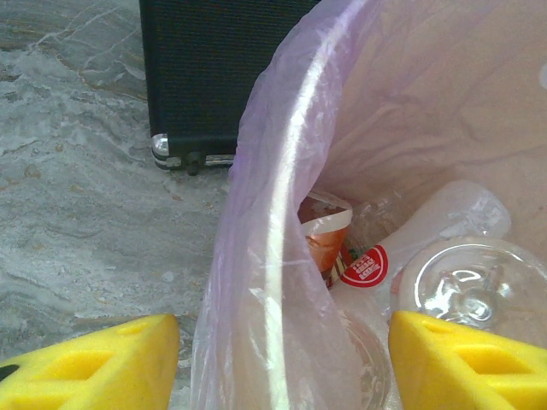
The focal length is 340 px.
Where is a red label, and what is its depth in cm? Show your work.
Position in the image: (367, 272)
Edges: (351, 285), (386, 257)
Apparent span = sqrt((386 - 351)^2 + (285 - 257)^2) = 45 px
True span: about 3.1 cm
Depth = focal length * true span / apparent span = 340 * 3.1 / 45 = 23.4 cm
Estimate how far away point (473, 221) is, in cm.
22.5
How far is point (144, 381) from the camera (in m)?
0.073
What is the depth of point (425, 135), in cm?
22.7
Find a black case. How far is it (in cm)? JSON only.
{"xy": [208, 47], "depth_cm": 34.6}
